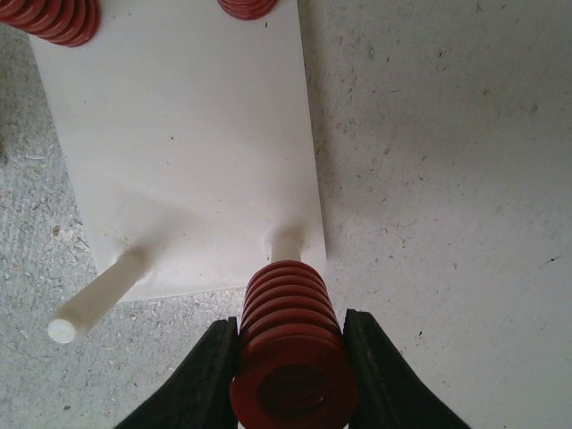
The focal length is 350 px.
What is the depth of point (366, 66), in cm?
17.1
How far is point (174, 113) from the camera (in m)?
0.165
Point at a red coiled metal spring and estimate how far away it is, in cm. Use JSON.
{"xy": [292, 382], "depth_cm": 8.9}
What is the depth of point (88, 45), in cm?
16.2
